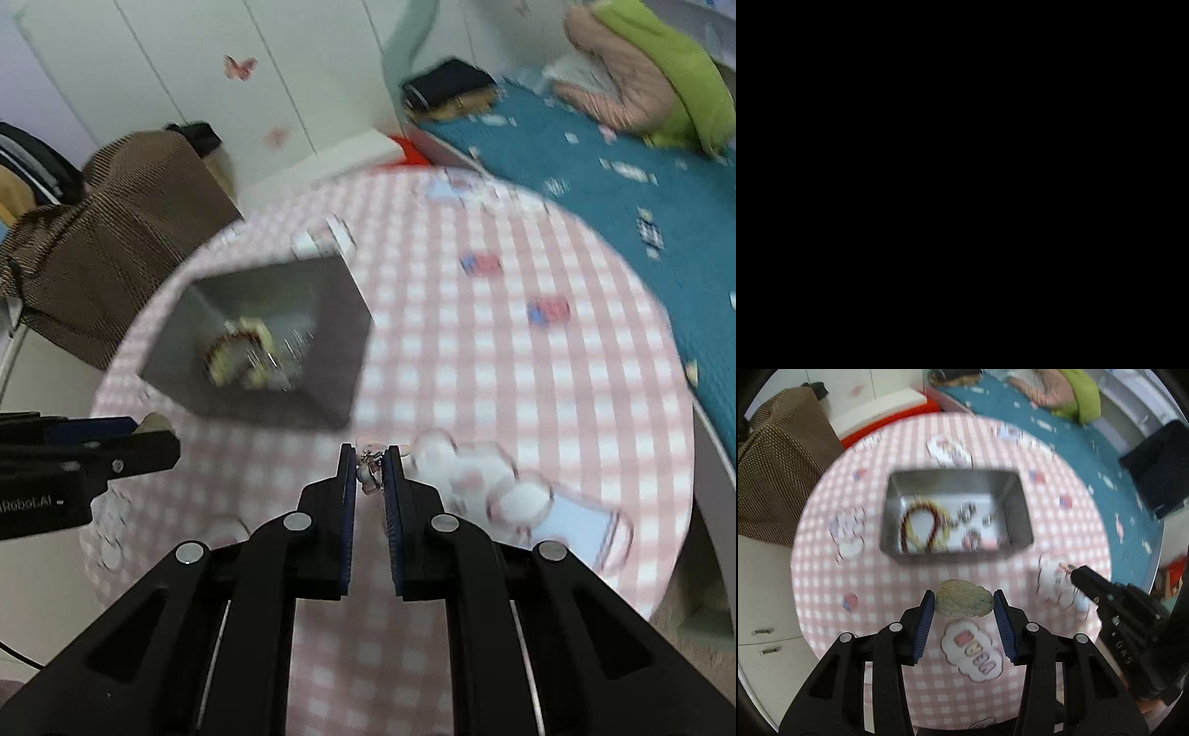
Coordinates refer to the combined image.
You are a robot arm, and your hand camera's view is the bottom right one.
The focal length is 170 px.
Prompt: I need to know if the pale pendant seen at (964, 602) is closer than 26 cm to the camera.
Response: Yes

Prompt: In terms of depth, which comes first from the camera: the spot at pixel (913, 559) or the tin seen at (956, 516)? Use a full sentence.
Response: Comparing the spot at pixel (913, 559) and the tin seen at (956, 516), the smaller distance from the camera belongs to the spot at pixel (913, 559).

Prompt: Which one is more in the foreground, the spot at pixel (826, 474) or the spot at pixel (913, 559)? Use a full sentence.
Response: Between the spot at pixel (826, 474) and the spot at pixel (913, 559), the lens is nearest to the spot at pixel (913, 559).

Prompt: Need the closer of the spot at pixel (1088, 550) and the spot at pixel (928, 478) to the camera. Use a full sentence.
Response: Out of the spot at pixel (1088, 550) and the spot at pixel (928, 478), closest to the camera is the spot at pixel (928, 478).

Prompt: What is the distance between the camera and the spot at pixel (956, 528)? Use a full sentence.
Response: The distance between the lens and the spot at pixel (956, 528) is 22.0 cm.

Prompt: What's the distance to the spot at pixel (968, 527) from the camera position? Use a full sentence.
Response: From where the picture was taken, the spot at pixel (968, 527) is about 22.3 cm away.

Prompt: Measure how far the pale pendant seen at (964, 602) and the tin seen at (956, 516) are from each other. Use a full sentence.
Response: The straight-line distance between the pale pendant seen at (964, 602) and the tin seen at (956, 516) is 13.2 cm.

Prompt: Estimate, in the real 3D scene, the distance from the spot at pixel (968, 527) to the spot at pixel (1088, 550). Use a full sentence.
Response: Measured point to point, the spot at pixel (968, 527) and the spot at pixel (1088, 550) are 20.8 cm apart.

